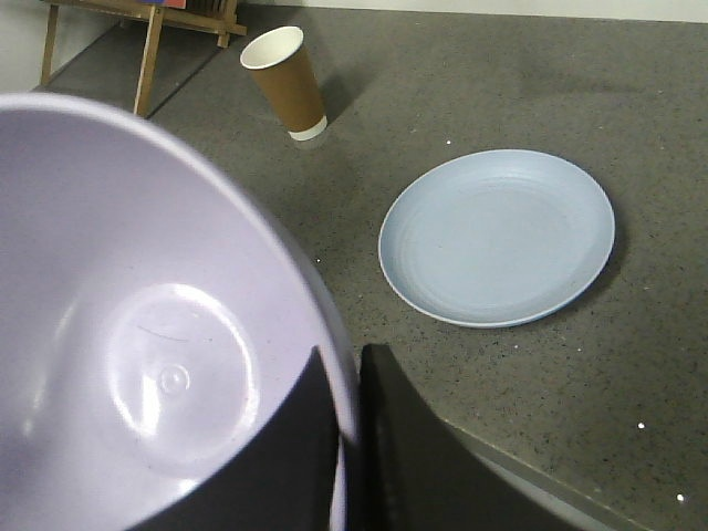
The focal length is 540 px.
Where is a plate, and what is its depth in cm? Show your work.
Location: (502, 232)
Edges: (379, 238), (613, 238)
Span in pixels = 613 − 379 = 234 px
Physical span ≈ 21.6 cm
Depth = focal length × physical span ÷ span in pixels = 540 × 21.6 ÷ 234 = 49.8 cm
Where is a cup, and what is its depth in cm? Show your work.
Location: (277, 60)
Edges: (262, 34), (325, 126)
Span in pixels = √((325 − 262)² + (126 − 34)²) = 112 px
Physical span ≈ 14.5 cm
Depth = focal length × physical span ÷ span in pixels = 540 × 14.5 ÷ 112 = 69.9 cm
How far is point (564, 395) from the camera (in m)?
0.436
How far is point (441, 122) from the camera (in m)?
0.699
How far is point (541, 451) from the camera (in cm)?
41.5
